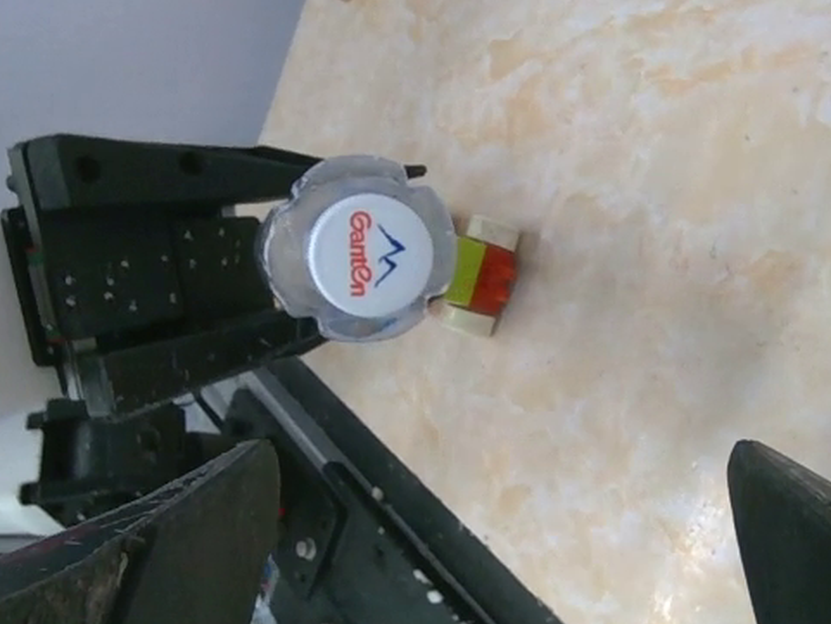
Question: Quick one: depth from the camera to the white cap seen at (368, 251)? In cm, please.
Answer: Roughly 18.6 centimeters from the viewpoint.

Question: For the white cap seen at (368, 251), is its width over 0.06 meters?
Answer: No

